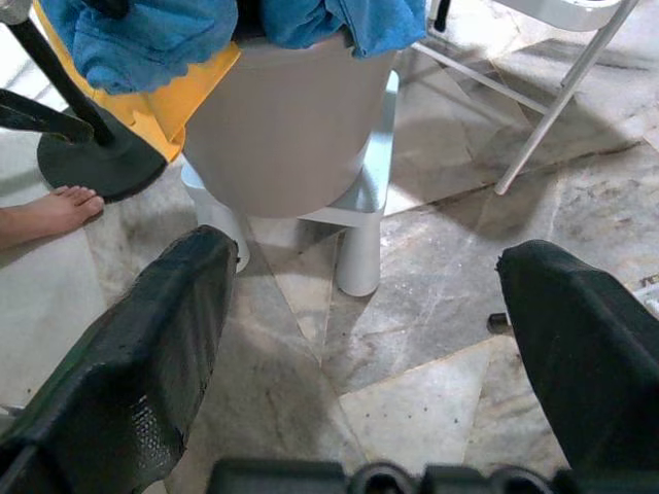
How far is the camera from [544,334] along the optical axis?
0.081 meters

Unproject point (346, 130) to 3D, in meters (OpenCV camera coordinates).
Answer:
(0.016, -0.115, 0.423)

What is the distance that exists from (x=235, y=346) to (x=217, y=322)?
72.9 centimetres

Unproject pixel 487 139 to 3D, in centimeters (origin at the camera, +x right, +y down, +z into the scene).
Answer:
(37.7, -24.9, 99.3)

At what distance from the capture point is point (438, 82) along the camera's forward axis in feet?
3.512

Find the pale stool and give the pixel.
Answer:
(359,237)

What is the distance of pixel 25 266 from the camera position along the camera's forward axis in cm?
83.9

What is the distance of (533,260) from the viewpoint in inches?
3.42

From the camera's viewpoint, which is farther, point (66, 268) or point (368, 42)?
point (66, 268)

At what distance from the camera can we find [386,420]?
0.730 metres

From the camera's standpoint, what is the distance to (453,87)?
1.063m

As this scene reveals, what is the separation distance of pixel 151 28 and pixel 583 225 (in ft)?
3.073

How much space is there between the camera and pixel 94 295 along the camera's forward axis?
2.673ft

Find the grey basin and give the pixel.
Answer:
(293, 124)

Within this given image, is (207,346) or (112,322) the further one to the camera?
(207,346)

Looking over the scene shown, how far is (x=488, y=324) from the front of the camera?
2.634 feet

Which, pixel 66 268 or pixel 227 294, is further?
pixel 66 268

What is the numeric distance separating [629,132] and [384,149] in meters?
0.765

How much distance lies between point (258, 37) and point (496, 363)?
2.336 ft
